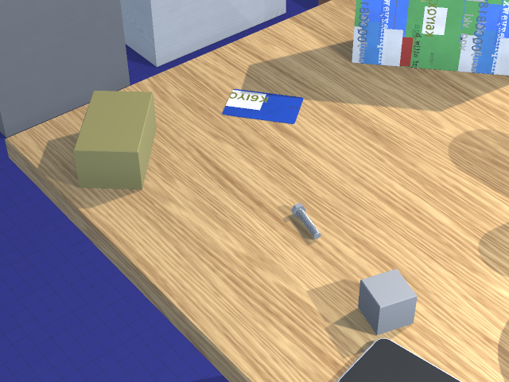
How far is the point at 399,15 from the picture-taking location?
1.095 metres

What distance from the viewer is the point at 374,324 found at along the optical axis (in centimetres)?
80.9

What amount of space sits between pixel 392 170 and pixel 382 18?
0.715 ft

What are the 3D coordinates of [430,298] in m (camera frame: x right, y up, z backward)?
(0.161, -0.098, -0.843)

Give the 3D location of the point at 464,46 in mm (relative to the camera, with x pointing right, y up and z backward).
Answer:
(251, 173, -1107)

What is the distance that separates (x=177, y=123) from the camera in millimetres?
1055

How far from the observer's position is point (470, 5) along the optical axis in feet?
3.517

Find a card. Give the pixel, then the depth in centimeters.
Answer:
(263,106), 107.8 centimeters

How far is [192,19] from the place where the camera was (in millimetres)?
2870

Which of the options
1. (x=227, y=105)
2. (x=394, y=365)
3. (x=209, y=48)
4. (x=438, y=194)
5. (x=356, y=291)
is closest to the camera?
(x=394, y=365)

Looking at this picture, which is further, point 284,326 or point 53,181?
point 53,181

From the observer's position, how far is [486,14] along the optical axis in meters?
1.076

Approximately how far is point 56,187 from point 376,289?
1.204ft

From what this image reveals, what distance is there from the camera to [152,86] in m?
1.114

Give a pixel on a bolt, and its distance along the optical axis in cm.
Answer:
(305, 220), 91.3 cm

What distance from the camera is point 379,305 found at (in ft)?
2.585

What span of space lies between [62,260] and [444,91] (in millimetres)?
1355

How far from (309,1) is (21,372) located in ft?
5.721

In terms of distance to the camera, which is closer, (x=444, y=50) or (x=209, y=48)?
(x=444, y=50)
